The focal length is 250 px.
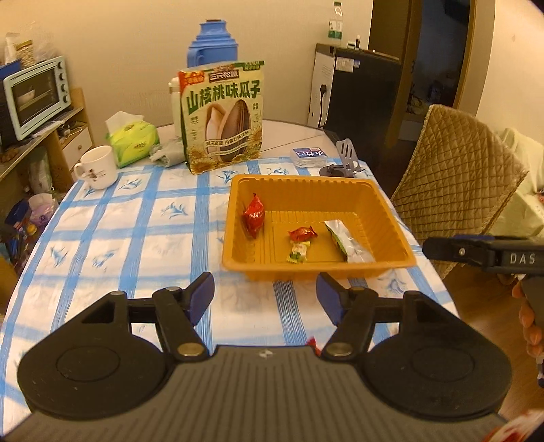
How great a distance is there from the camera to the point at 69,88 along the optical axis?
3.047 feet

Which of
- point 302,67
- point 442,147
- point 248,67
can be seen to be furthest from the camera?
point 302,67

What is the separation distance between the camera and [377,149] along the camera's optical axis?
1031mm

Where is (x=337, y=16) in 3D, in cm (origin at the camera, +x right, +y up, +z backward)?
(32.1, 89.2, -84.8)

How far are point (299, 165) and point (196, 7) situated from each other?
928 mm

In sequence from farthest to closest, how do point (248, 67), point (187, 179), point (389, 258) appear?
point (187, 179)
point (248, 67)
point (389, 258)

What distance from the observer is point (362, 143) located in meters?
1.016

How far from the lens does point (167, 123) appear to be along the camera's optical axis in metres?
1.189

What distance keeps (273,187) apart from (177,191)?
0.211 m

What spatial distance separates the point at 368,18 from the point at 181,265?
1324mm

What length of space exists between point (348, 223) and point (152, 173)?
45.7 centimetres

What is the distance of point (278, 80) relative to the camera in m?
1.114

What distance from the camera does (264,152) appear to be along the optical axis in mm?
670

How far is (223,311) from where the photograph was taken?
0.322m

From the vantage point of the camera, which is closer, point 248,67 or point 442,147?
point 248,67

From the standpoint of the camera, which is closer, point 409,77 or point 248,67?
point 248,67

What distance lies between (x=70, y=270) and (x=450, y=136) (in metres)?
1.077

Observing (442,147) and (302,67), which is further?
(302,67)

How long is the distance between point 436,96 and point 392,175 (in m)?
2.486

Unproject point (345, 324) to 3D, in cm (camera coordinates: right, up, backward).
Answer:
(2.5, -3.5, -7.2)

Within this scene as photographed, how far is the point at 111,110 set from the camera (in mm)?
1094

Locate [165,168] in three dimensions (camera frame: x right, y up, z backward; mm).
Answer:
(-251, 117, -592)

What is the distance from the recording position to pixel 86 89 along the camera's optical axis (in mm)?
972
